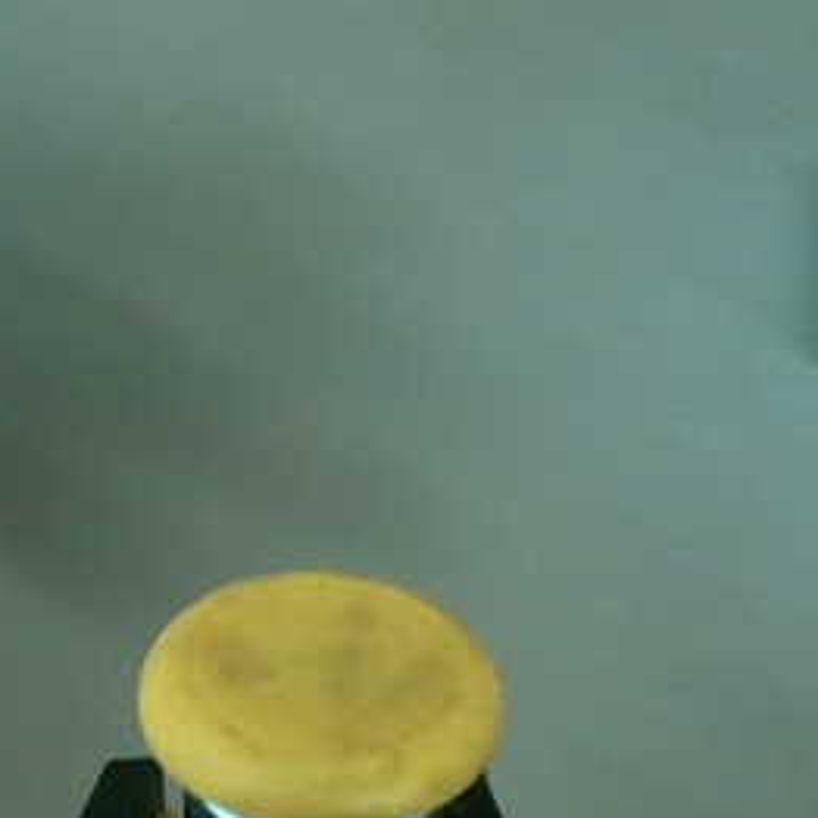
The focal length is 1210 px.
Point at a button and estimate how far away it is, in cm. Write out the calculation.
Location: (320, 707)
Edge pixels: (138, 708), (504, 708)
Size in the image = 504 - 138 = 366 px
True size ~ 4.0 cm
Distance from the camera = focal length * true size / size in the image = 1210 * 4.0 / 366 = 13.2 cm
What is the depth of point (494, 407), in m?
0.33
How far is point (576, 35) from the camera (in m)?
0.32
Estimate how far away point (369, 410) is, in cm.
33.4
